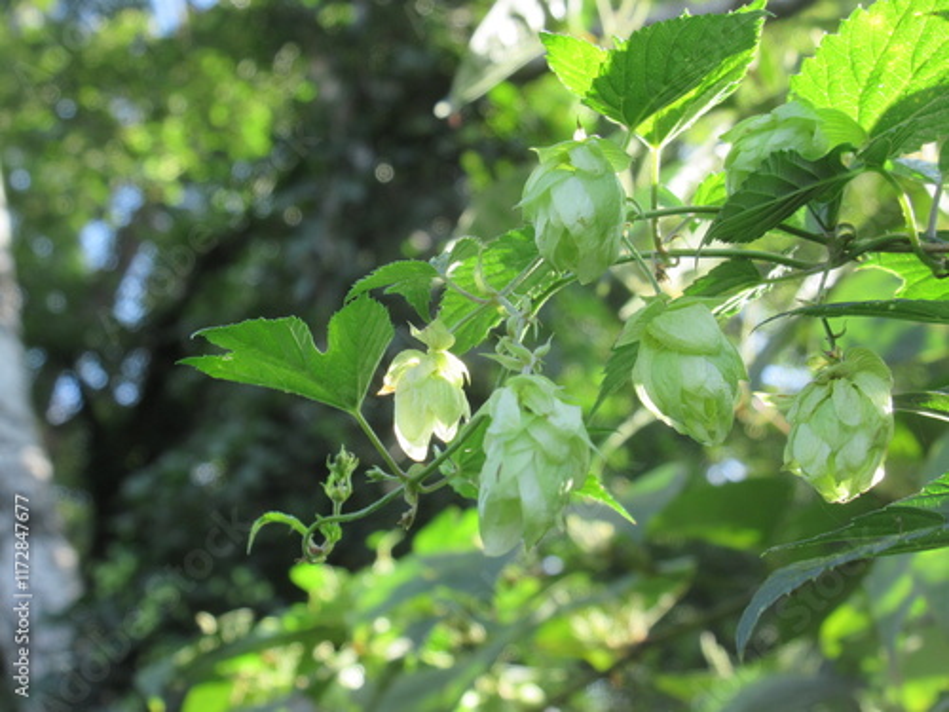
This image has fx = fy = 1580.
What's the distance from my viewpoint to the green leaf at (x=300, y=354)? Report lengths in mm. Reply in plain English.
Estimated at 349 mm.
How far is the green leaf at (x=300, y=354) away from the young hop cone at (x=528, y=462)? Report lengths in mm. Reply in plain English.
It's about 74 mm.
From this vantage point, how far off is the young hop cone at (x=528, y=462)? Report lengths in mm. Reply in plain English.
297 mm or so.
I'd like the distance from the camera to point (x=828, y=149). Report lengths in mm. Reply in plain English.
Around 334 mm.
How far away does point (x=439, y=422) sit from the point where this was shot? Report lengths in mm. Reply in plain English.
The camera is 339 mm from point (x=439, y=422).
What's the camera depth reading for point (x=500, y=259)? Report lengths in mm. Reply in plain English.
About 351 mm.
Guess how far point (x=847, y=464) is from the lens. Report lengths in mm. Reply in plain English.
Close to 312 mm.
